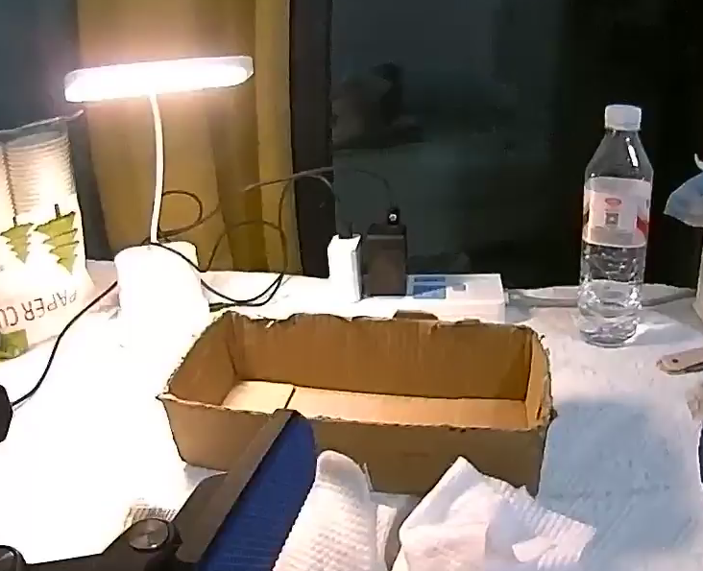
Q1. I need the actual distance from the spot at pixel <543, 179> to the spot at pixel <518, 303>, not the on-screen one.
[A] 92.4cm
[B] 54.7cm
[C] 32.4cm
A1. [B]

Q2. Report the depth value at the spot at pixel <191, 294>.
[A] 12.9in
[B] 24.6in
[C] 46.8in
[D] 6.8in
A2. [B]

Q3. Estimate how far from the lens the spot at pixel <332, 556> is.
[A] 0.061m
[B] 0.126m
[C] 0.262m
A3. [C]

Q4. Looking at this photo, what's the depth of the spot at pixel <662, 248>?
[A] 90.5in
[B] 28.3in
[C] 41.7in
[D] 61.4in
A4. [C]

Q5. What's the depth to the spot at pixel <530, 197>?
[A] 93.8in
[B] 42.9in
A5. [B]

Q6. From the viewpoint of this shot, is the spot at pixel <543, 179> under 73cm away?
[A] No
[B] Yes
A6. [A]

